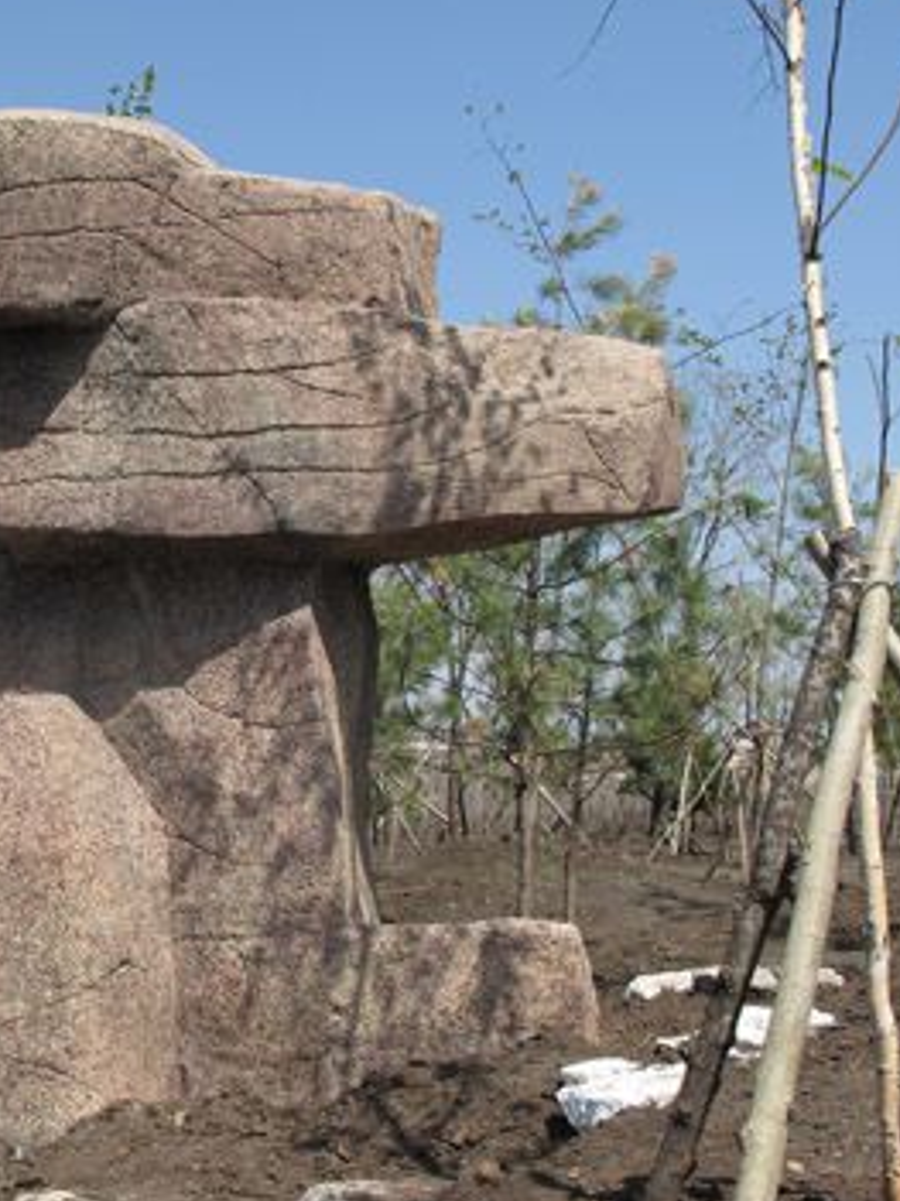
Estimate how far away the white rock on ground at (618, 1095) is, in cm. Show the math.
Opposite edges: (556, 1104), (685, 1066)
True size ~ 36.1 cm
Size in pixels = sqrt((685 - 556)**2 + (1104 - 1066)**2) = 134 px
Focal length ~ 1970 px
Distance from the camera = focal length * true size / size in pixels = 1970 * 36.1 / 134 = 530.7 cm
